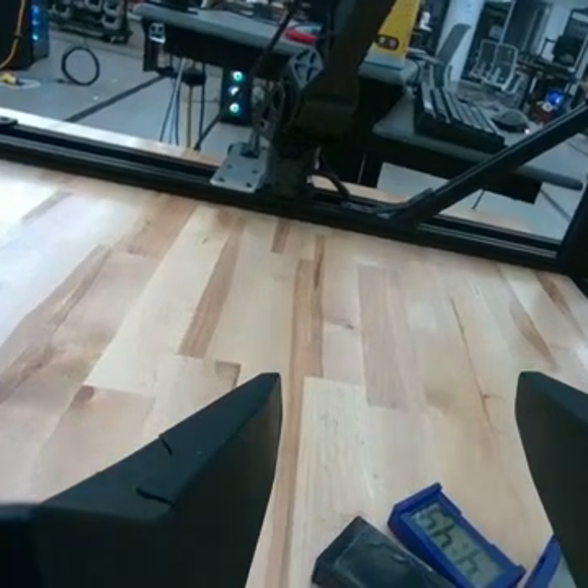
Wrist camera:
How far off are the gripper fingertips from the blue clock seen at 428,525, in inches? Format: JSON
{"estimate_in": 7.4}
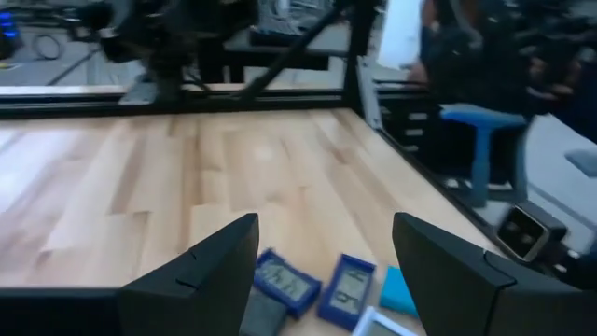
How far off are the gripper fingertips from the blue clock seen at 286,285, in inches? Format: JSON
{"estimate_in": 6.5}
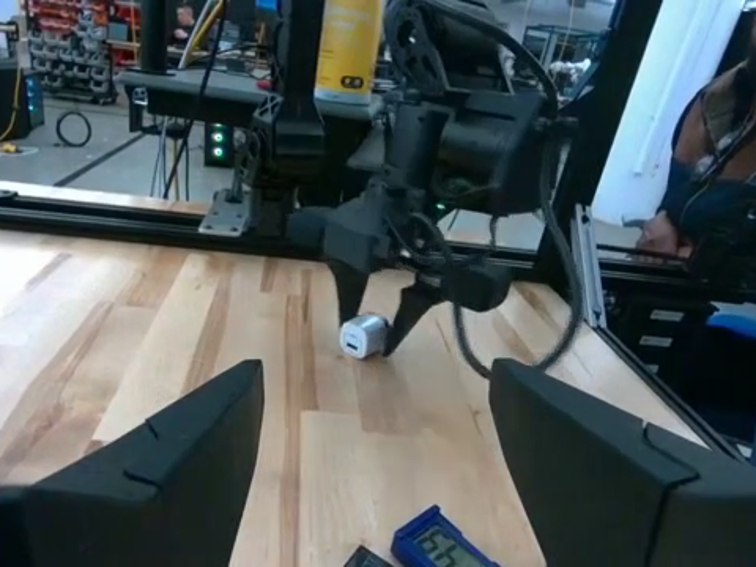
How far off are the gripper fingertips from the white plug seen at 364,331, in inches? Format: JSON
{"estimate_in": 12.8}
